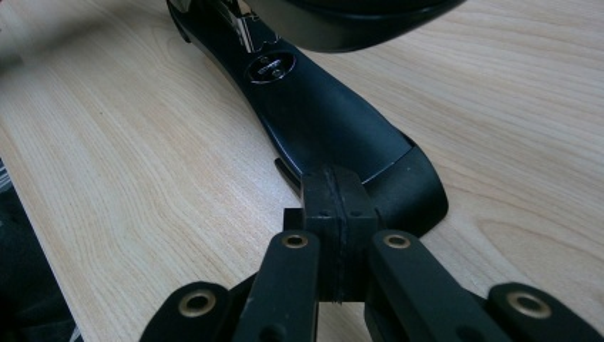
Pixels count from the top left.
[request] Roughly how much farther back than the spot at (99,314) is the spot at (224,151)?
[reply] 36 millimetres.
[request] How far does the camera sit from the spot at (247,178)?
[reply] 145 millimetres.
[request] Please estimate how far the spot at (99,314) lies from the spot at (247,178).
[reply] 79 millimetres.
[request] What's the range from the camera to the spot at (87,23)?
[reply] 257 millimetres.
